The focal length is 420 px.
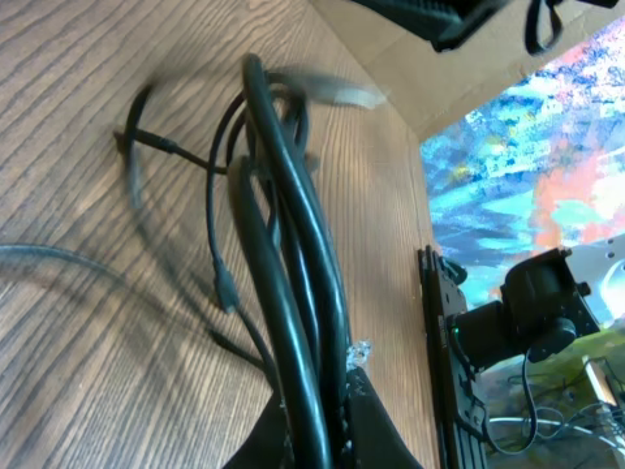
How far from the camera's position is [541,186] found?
100.0 cm

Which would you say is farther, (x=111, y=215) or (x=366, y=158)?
(x=366, y=158)

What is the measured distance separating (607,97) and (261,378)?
3.103 feet

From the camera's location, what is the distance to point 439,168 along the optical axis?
98.7 cm

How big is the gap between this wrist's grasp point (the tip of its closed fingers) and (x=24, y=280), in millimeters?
172

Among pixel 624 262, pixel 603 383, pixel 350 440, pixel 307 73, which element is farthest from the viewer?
pixel 603 383

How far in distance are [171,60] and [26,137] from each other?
16.6 centimetres

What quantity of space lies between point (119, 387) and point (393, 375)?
0.862 feet

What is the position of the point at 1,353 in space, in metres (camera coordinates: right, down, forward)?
(-0.128, 0.049, 0.180)

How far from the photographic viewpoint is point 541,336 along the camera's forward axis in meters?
0.388

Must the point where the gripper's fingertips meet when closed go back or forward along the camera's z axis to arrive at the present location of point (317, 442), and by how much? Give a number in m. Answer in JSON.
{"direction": "back", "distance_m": 0.033}

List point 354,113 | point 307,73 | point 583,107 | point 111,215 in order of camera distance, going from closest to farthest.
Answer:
point 111,215 → point 307,73 → point 354,113 → point 583,107

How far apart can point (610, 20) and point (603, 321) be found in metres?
0.667

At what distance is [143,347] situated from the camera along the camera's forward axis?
0.746ft

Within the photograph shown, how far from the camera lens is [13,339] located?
0.186 metres

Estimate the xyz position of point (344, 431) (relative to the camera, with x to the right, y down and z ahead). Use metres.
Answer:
(0.005, 0.034, 0.072)

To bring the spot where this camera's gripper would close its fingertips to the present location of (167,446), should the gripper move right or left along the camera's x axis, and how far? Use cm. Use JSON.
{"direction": "left", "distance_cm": 7.6}

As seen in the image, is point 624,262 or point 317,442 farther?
point 624,262

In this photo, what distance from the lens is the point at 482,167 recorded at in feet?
3.207

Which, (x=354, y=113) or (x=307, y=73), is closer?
(x=307, y=73)

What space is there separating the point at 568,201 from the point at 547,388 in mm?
738

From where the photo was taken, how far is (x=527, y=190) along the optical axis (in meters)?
1.012

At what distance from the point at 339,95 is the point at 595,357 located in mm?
1377

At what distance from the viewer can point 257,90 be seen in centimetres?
8.0

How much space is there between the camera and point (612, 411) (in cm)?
122.1

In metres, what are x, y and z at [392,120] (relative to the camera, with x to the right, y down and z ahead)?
(0.157, -0.223, 0.821)

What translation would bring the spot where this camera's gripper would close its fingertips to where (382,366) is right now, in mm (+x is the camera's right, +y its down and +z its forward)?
(61, 89, 295)
